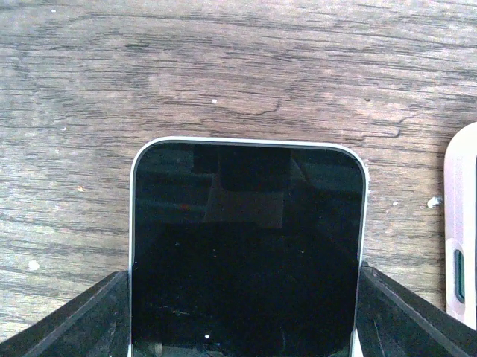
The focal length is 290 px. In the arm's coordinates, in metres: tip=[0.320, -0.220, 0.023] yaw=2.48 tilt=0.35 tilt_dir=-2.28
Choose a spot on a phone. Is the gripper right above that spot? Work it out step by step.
Phone: pixel (247, 227)
Spot straight below the gripper: (243, 287)
Offset right in the picture ≈ 0.002 m
Offset up in the picture ≈ 0.020 m
Picture right, in the arm's axes = (cos(yaw), sin(yaw)) = (cos(2.48), sin(2.48)) = (-0.789, 0.614)
Picture up, in the arm's axes = (-sin(yaw), cos(yaw)) = (-0.614, -0.789)
Move = offset right · picture right + offset up · picture up = 0.002 · (-0.789, 0.614) + 0.020 · (-0.614, -0.789) = (-0.014, -0.015) m
Target = tip + move = (0.320, -0.220) + (-0.014, -0.015) = (0.306, -0.235) m
Distance to move = √((-0.014)² + (-0.015)²) = 0.021 m
Lined up (within 0.02 m)? 0.021 ≥ 0.02, so no
